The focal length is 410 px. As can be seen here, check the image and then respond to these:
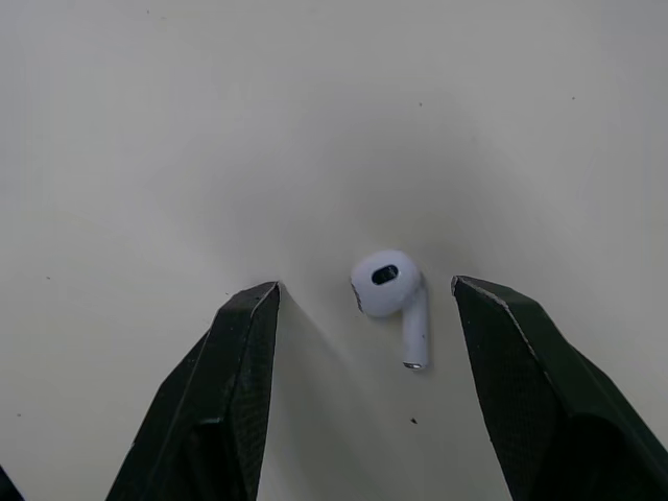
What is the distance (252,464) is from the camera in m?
0.071

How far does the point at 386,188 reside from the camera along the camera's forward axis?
0.346 feet

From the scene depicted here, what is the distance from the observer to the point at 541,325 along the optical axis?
0.234ft

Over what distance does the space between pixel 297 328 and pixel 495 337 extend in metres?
0.048

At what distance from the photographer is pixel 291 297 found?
0.104 metres

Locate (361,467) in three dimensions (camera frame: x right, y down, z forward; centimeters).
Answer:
(0.7, 5.5, 10.4)

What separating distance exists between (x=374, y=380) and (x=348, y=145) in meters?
0.061

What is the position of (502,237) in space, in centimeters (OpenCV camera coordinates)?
(4.4, -0.4, 10.8)

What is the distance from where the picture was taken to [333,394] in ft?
0.343

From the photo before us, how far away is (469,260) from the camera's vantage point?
0.350 ft

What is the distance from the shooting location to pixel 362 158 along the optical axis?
105 millimetres

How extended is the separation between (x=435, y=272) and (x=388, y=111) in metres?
0.044

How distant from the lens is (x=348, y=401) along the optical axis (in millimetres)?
105

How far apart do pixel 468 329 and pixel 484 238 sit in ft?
0.089

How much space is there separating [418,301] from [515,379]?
0.118 ft

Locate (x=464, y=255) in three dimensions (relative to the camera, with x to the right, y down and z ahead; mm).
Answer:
(34, 1, 107)

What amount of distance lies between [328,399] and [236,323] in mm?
42

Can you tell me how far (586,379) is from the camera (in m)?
0.062
